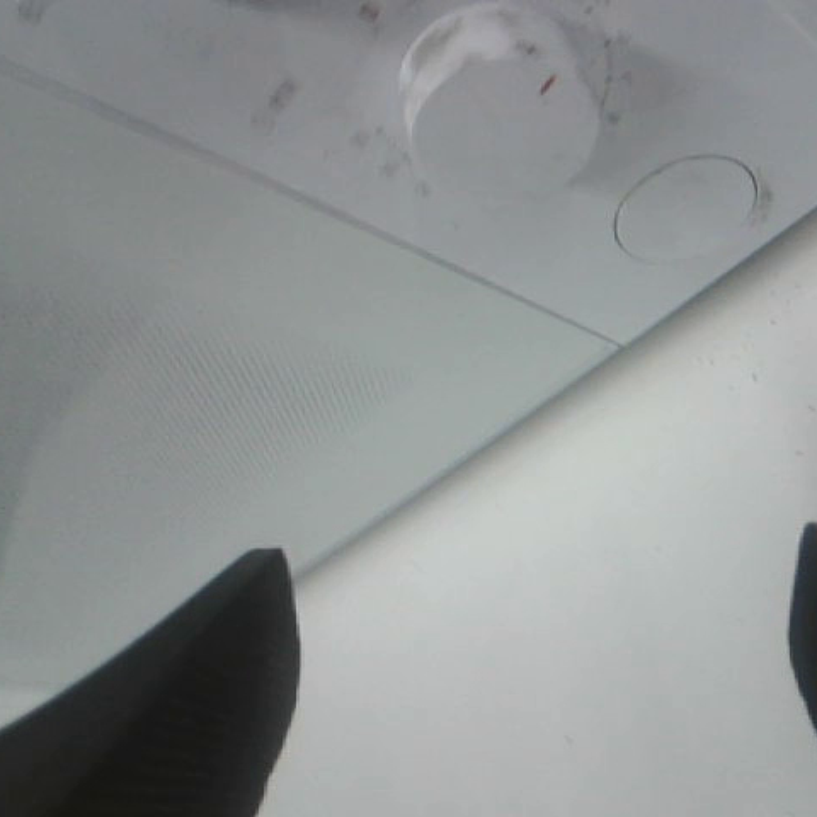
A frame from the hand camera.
1. Is the gripper going to be short of the round button near (685, 208) even after moving 8 cm in the direction it points?
Yes
2. Where does the round button near (685, 208) sit, left or right, with respect to the gripper?
Right
3. To aim straight at the round button near (685, 208), how far up or down in the gripper's own frame should the gripper travel?
Up 3.6 cm
